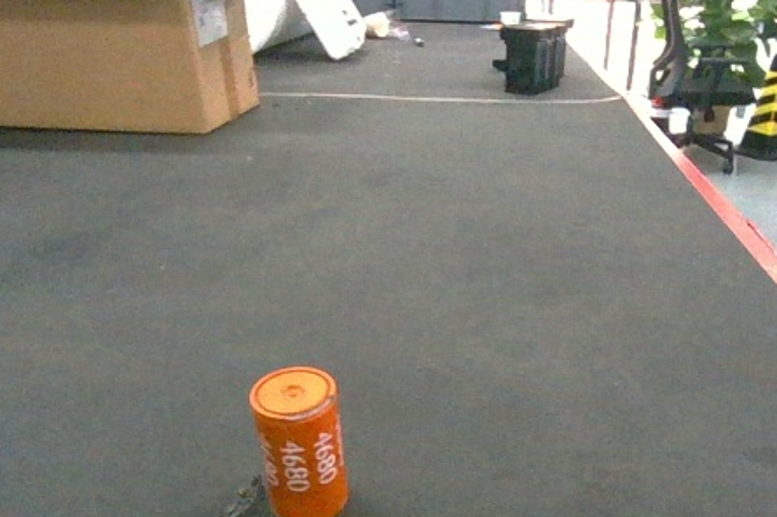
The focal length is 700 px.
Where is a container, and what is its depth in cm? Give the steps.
Pixel: (292, 400)
Edge pixels: (264, 452), (340, 441)
Size in the image = sqrt((340 - 264)^2 + (452 - 441)^2) = 77 px
Physical size: about 4.0 cm
Depth = focal length * physical size / size in the image = 700 * 4.0 / 77 = 36.4 cm
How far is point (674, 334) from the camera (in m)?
0.615
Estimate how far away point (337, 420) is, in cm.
38.2
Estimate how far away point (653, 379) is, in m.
0.548
